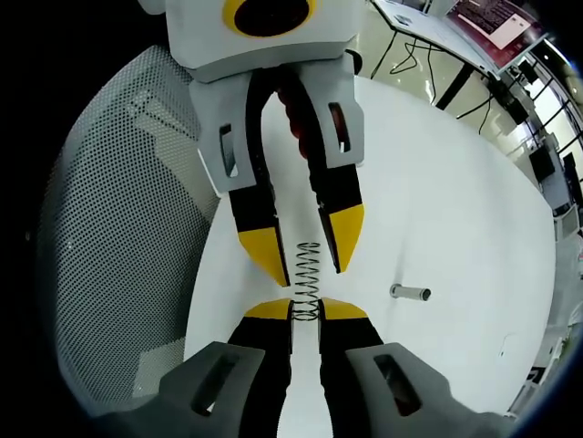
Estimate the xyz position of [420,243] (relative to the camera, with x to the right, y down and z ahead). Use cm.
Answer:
(15.0, 3.3, 20.4)

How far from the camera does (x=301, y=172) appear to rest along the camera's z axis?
226mm

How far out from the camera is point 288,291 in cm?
18.8

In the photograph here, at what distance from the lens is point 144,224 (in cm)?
14.9

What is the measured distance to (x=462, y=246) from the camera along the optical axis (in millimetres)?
203

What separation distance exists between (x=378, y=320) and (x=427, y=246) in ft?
0.359

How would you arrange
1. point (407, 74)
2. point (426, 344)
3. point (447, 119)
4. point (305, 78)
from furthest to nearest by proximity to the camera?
1. point (407, 74)
2. point (447, 119)
3. point (426, 344)
4. point (305, 78)

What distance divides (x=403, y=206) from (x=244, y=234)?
196mm

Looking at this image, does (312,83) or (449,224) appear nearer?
(312,83)

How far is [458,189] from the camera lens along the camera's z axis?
228mm

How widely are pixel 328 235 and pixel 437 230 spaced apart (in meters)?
0.192

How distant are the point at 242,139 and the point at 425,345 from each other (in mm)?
288

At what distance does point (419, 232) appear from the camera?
20.7 cm

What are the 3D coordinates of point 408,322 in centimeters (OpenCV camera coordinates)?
(13.0, 12.5, 17.6)

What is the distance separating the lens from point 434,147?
0.811ft

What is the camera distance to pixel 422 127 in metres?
0.258

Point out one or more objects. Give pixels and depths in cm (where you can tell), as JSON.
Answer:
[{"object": "short metal pin", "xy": [412, 292], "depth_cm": 14.7}, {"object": "small steel spring", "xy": [307, 278]}, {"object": "mesh chair", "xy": [119, 247]}]

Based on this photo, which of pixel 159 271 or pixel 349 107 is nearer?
pixel 349 107
